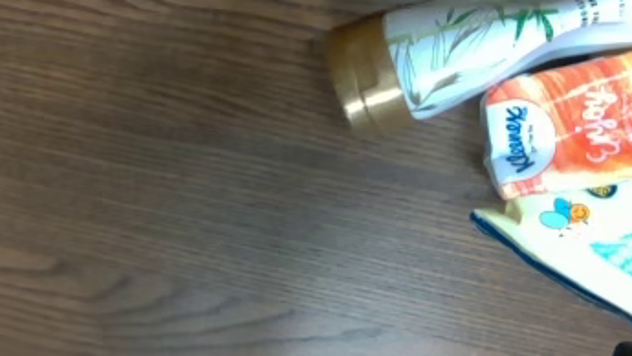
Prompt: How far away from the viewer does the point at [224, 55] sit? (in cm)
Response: 28.5

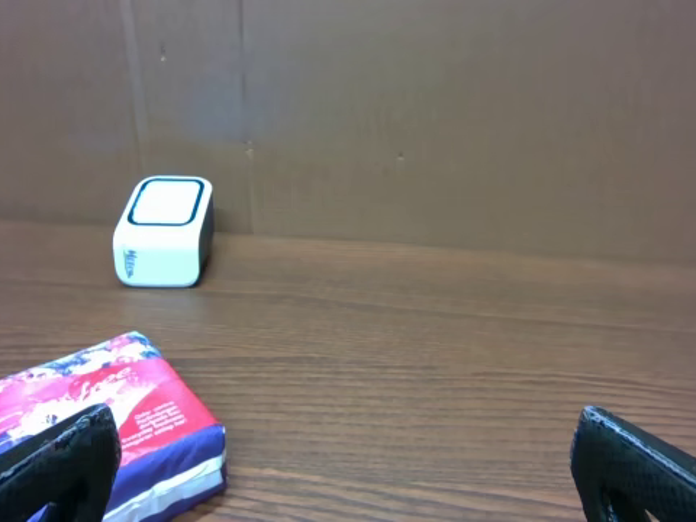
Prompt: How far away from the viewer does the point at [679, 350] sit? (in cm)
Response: 44.6

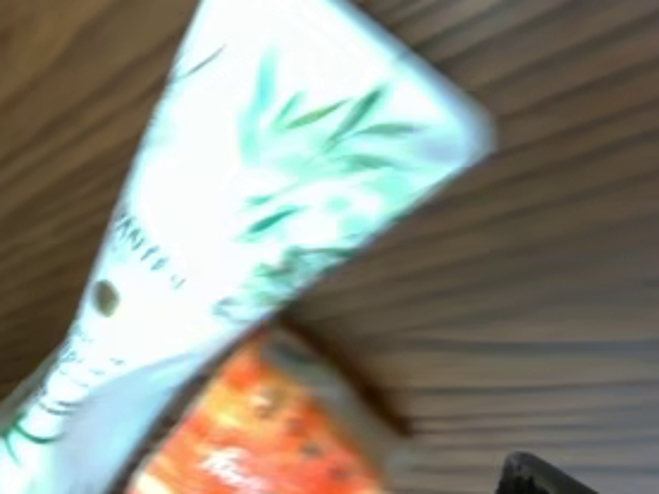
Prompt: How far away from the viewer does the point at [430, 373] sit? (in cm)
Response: 20.9

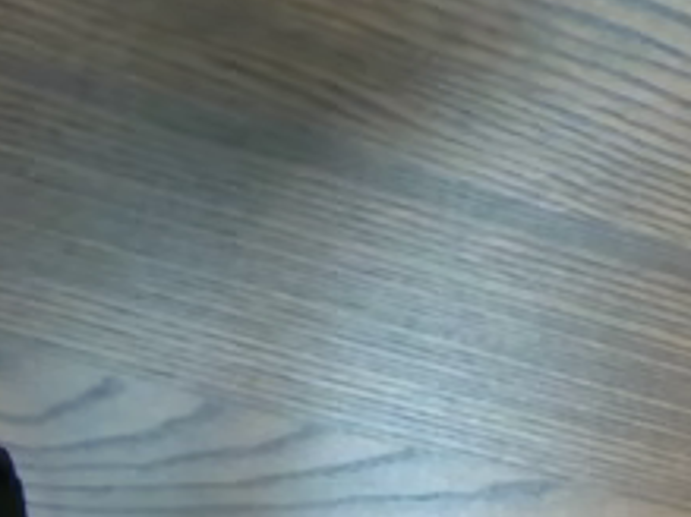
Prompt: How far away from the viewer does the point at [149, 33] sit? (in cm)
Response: 28.8

